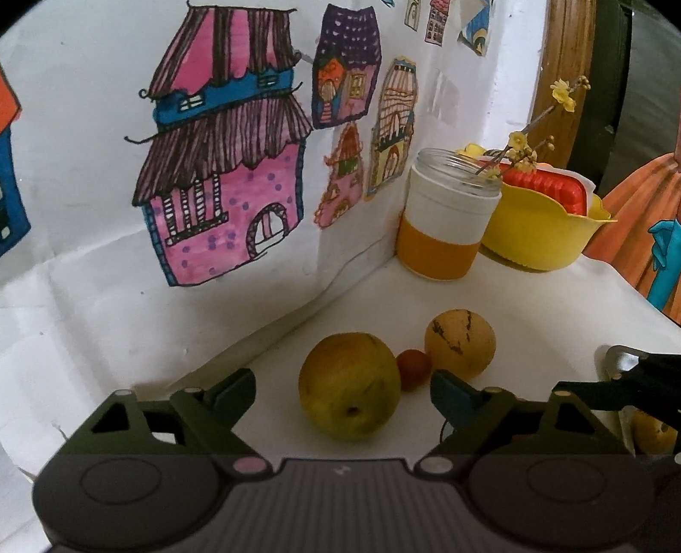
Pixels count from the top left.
Tell me how far into the scene the yellow-green pear at (x=349, y=386) sits, measured from the camera. In mm, please. A rough figure will do. Reply in plain English.
=> 131 millimeters or so.
Compute the depth of the small red fruit at (x=413, y=369) in camera coordinates. In mm, please. A rough figure will do. Reply in plain English.
=> 182 millimeters from the camera.
Depth of the spot at pixel (x=343, y=383) from the viewer (mm)? A rough figure will do. Reply in plain English.
=> Its depth is about 132 millimeters.
Can you tell how far the tan streaked round fruit at (x=460, y=343) is from the camera (mm)? A rough figure will do. Reply in plain English.
=> It's about 174 millimeters away.
